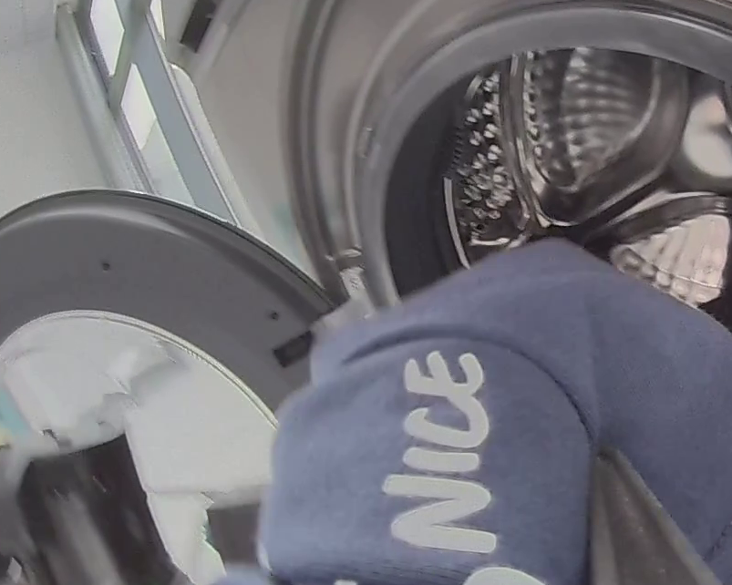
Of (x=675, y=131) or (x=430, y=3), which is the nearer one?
(x=430, y=3)

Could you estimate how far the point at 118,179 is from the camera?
3.168 meters

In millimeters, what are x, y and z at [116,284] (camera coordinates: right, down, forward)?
(-181, 0, 349)

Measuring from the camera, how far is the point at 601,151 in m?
0.437

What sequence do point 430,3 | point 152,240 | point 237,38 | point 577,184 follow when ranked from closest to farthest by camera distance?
1. point 430,3
2. point 237,38
3. point 152,240
4. point 577,184

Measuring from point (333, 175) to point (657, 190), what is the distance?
1.058 feet

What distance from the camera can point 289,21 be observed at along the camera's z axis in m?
0.245

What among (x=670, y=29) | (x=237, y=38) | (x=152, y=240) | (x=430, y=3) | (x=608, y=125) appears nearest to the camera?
(x=670, y=29)

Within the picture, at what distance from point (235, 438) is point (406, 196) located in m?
0.217

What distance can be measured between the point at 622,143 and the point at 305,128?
0.316m

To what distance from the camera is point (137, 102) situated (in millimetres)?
2860

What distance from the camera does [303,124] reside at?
293 millimetres

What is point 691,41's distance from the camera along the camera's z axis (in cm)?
10.1

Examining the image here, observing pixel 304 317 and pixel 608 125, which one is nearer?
pixel 304 317

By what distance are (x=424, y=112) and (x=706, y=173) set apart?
31.2cm

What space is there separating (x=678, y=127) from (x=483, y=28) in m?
0.303

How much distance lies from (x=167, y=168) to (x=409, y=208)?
9.620 feet

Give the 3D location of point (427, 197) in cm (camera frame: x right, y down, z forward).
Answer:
(3.8, -6.0, 30.0)

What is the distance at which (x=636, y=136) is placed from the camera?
0.387m

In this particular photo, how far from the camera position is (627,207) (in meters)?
0.446

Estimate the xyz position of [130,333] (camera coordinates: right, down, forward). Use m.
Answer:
(-0.172, 0.034, 0.355)

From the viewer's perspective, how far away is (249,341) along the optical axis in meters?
0.348

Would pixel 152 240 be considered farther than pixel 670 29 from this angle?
Yes
